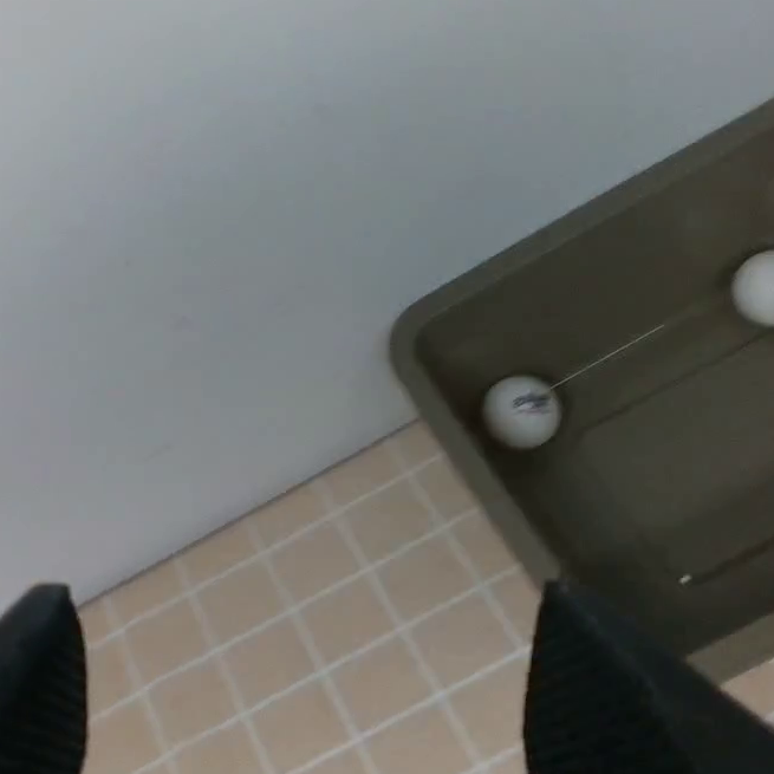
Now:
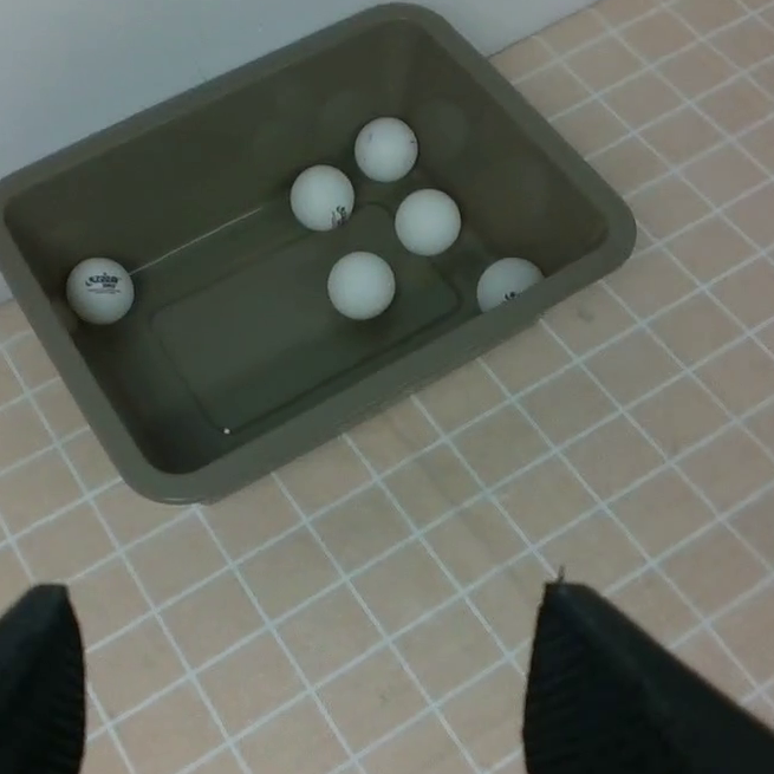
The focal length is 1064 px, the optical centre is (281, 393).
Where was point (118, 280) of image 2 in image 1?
[547, 399]
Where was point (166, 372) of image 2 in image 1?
[600, 503]
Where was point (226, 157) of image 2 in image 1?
[663, 252]
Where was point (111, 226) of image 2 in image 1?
[526, 340]
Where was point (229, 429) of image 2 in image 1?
[684, 574]
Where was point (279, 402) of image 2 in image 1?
[745, 541]
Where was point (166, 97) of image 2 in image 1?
[594, 194]
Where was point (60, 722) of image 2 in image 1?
on the gripper
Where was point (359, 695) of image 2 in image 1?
out of view
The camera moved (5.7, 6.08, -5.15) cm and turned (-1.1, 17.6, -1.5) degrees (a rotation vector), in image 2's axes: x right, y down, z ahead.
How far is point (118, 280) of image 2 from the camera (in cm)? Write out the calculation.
Same point in image 1: (547, 399)
Lens distortion: small
Without the rotation = (547, 399) rotated by (1.1, -17.6, 1.5) degrees = (215, 381)
Shift in y = 381 − 280 = 101 px
Pixels from centre = 381 − 393 = -12 px
Depth = (focal length × move down − pixels from centre × move ahead) / shift = (1064 × 6.08 − (-12) × (-5.15)) / 101 = (6469.12 − 61.8) / 101 = 6407.32 / 101 = 63.4 cm
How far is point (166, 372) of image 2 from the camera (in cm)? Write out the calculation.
Same point in image 1: (600, 503)
Lens distortion: small
Without the rotation = (600, 503) rotated by (1.1, -17.6, 1.5) degrees = (261, 482)
Shift in y = 482 − 372 = 110 px
Pixels from centre = 482 − 393 = 89 px
Depth = (focal length × move down − pixels from centre × move ahead) / shift = (1064 × 6.08 − 89 × (-5.15)) / 110 = (6469.12 − (-458.35)) / 110 = 6927.47 / 110 = 63.0 cm
